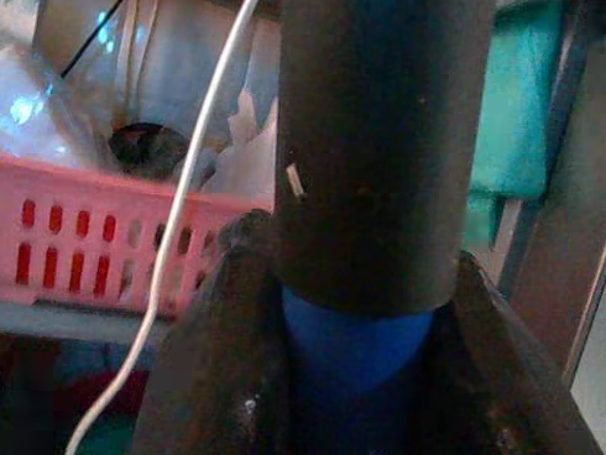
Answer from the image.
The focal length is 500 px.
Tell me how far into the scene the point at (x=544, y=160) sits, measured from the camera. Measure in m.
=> 0.286 m
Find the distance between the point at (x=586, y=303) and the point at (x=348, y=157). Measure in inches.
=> 10.3 in
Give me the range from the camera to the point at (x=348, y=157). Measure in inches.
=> 2.1 in
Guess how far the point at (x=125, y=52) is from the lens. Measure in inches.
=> 26.7 in
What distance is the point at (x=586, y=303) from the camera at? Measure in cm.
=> 26.6 cm
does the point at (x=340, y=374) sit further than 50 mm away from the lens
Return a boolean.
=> true
